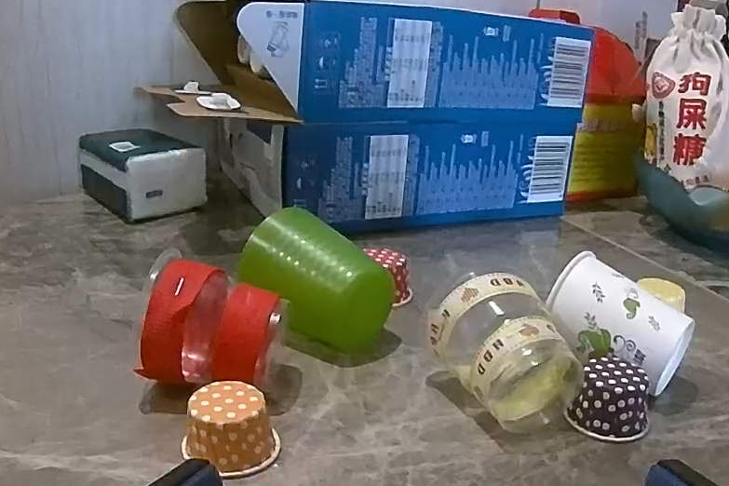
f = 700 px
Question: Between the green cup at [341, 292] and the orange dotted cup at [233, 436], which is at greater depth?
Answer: the green cup

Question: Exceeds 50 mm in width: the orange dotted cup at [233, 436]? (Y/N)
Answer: N

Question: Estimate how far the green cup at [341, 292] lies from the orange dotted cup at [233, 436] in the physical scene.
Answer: approx. 12.1 cm

